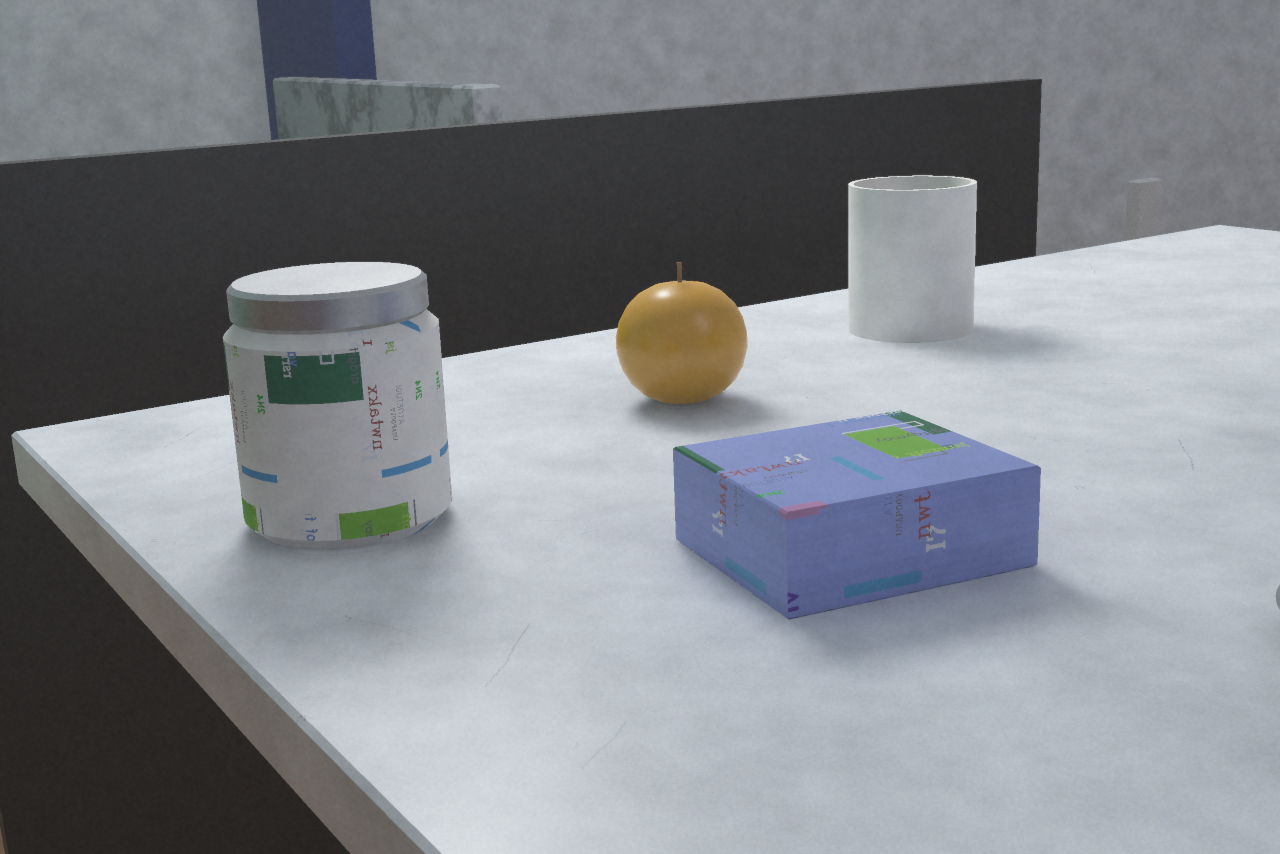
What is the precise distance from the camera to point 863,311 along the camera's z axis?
887 millimetres

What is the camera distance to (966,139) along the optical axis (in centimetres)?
137.5

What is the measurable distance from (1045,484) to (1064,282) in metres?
0.465

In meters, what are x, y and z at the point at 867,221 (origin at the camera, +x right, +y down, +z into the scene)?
(0.133, -0.121, 0.870)

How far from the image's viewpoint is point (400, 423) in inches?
22.08

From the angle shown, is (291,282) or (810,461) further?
(291,282)

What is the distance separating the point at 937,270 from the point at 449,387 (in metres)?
0.291

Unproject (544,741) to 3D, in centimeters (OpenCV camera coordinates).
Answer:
(-2.7, 8.7, 41.2)

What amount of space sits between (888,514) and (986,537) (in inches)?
1.68

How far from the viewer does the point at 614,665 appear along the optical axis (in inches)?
18.04

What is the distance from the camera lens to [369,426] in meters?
0.554

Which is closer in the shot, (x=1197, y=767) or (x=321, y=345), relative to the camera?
(x=1197, y=767)

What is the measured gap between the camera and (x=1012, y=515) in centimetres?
51.4

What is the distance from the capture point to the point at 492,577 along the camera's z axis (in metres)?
0.534

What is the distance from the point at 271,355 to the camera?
0.545 metres

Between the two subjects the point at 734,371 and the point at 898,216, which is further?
the point at 898,216

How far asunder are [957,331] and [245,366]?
470 mm
